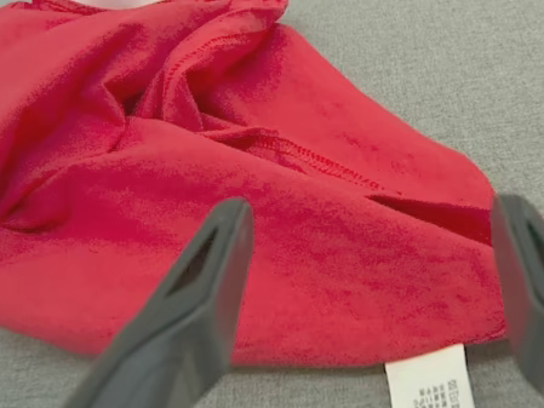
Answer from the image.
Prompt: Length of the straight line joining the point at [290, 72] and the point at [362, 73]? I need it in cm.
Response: approximately 4.7 cm

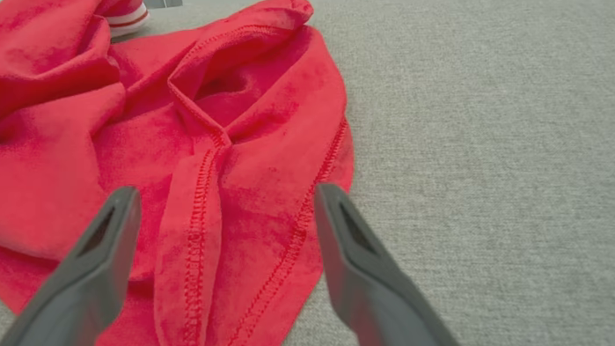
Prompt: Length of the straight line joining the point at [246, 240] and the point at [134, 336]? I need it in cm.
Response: approximately 6.0 cm

